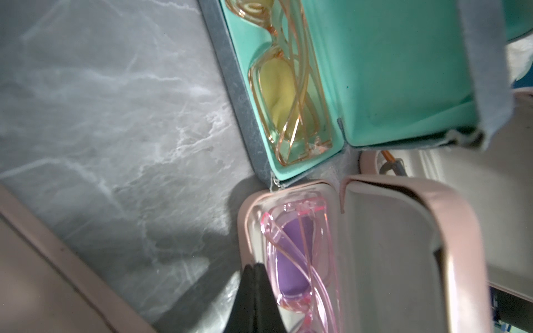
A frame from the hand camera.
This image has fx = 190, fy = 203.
sideways move to the teal case at (x=411, y=59) = right 2.5 inches
remaining fingertip advance to the teal case at (x=411, y=59) = 1.0 inches
wrist image vertical delta from the gripper's centerline to the teal case at (x=411, y=59) = up 3.6 inches
